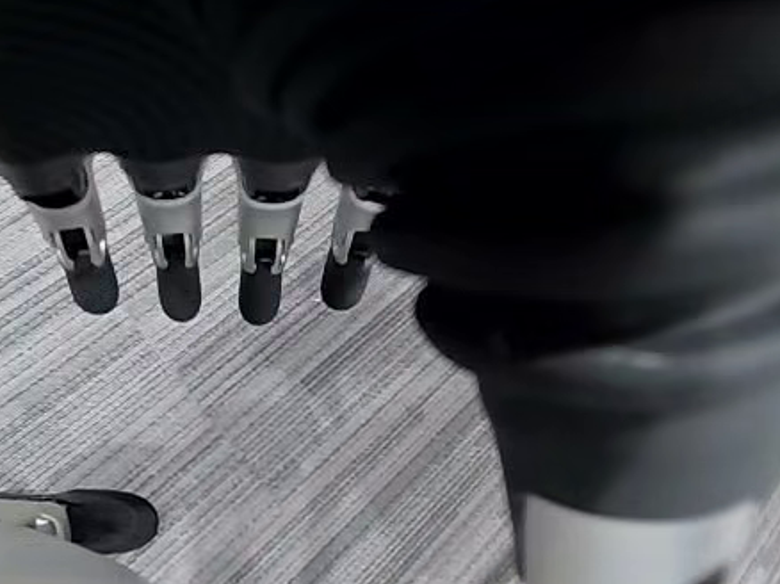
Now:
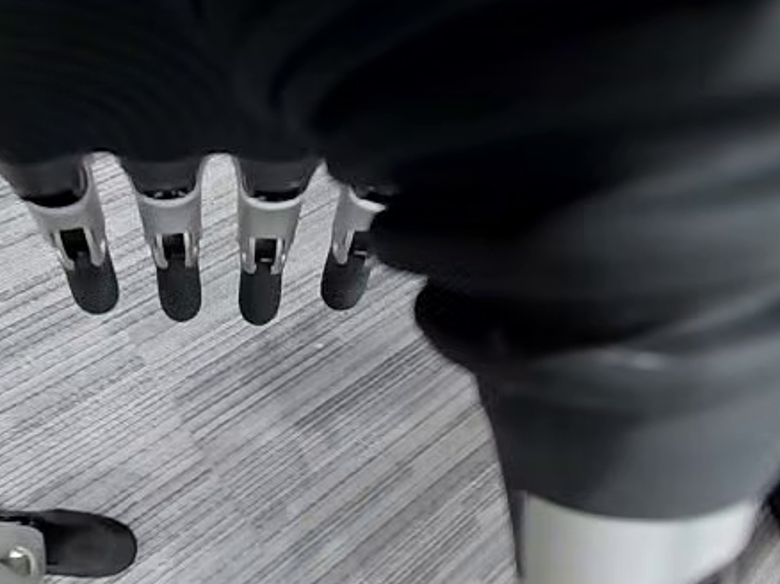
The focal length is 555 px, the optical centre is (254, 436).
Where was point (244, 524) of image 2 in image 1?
[260, 485]
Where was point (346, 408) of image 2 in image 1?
[348, 361]
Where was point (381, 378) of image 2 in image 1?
[383, 327]
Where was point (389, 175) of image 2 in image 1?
on the gripper
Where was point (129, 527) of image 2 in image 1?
[148, 501]
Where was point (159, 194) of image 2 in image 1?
on the gripper
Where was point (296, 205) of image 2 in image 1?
on the gripper
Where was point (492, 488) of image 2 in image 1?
hidden
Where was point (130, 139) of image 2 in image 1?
on the gripper
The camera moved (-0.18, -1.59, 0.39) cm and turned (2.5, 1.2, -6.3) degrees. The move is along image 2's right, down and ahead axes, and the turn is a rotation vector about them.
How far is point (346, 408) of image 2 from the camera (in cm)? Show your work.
Same point in image 1: (348, 361)
Lens distortion: small
Corrected for the turn = (348, 361) rotated by (-2.5, -1.2, 6.3) degrees = (342, 396)
Shift in y = 396 - 408 = -12 px
Pixels from centre = 396 - 436 = -40 px
Depth = (focal length * move down - pixels from centre * move ahead) / shift = (555 * (-1.59) - (-40) * 0.39) / (-12) = (-882.45 - (-15.6)) / (-12) = -866.85 / (-12) = 72.2 cm
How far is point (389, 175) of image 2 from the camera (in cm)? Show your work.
Same point in image 1: it moves with the camera, so can't triangulate
Depth by eye: about 5.5 cm
